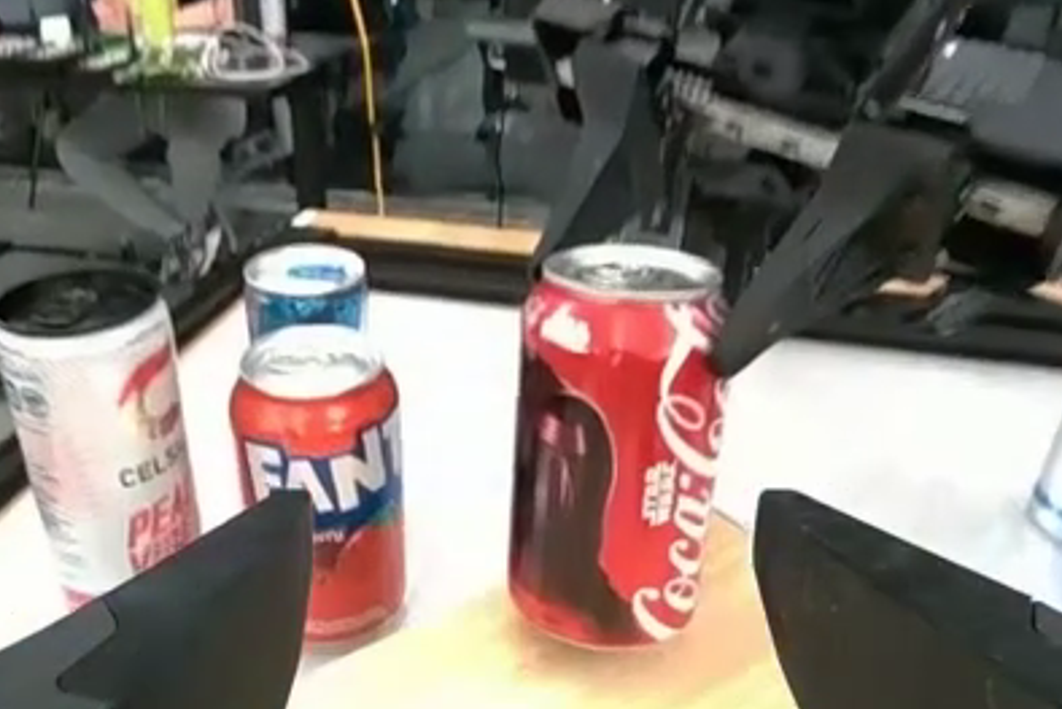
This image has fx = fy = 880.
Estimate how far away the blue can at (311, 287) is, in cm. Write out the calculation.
Physical size ≈ 5.2 cm
Opposite edges: (243, 295), (367, 282)
Apparent size = √((367 − 243)² + (295 − 282)²) = 125 px
Distance = focal length × physical size / apparent size = 880 × 5.2 / 125 = 36.6 cm
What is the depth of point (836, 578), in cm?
8.6
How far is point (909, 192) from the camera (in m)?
0.239
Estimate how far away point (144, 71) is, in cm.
194.7
